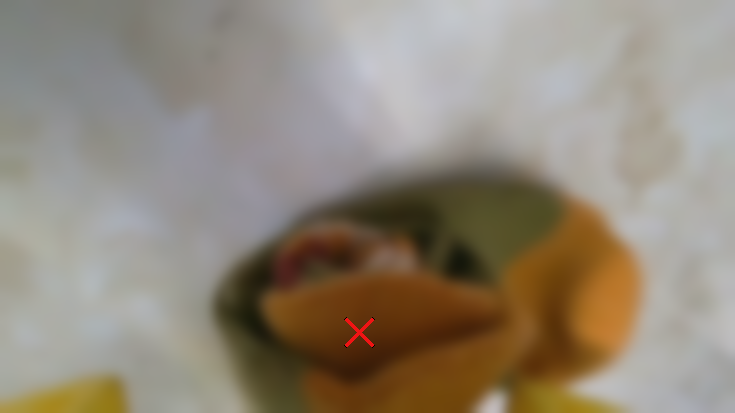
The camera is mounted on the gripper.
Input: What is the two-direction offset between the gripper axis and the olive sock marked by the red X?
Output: 0.3 in right, 0.6 in up.
